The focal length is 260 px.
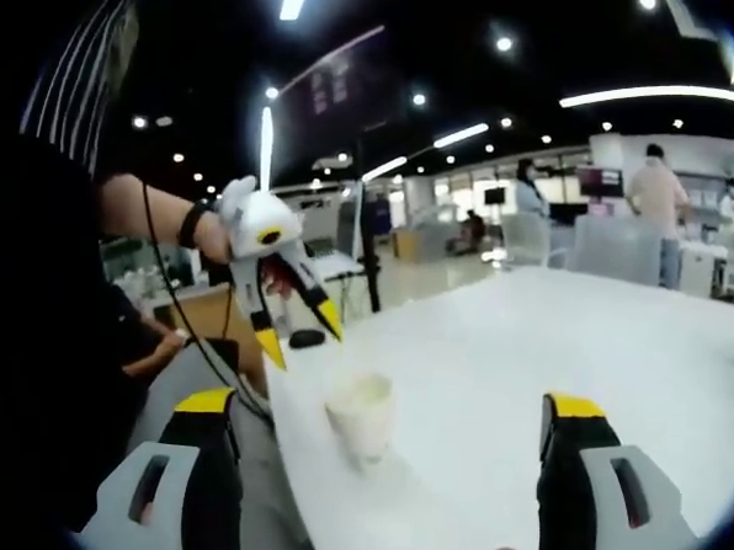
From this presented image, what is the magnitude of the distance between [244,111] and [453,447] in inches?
154.96

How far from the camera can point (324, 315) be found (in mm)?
294

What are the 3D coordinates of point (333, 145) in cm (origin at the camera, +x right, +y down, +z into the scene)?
(-10.8, -39.0, 71.8)

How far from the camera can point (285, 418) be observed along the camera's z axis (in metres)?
0.357

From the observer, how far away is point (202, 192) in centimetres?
505.8

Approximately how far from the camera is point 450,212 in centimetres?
576.1

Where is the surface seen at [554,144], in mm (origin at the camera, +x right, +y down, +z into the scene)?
(4022, -2922, 4083)

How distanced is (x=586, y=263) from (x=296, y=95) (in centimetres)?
134.6

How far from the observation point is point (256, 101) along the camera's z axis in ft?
8.555

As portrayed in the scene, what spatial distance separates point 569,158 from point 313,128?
19.220ft

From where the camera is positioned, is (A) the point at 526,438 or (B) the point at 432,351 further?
(B) the point at 432,351

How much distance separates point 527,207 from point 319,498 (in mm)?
2874

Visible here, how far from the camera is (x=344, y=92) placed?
0.627 metres

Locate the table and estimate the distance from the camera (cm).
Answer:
(573, 338), 42.2 cm

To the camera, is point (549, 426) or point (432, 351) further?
point (432, 351)

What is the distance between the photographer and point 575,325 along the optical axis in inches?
18.68

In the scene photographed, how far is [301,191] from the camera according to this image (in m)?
6.161

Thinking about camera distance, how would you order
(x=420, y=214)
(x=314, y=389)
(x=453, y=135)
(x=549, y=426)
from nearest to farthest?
1. (x=549, y=426)
2. (x=314, y=389)
3. (x=453, y=135)
4. (x=420, y=214)
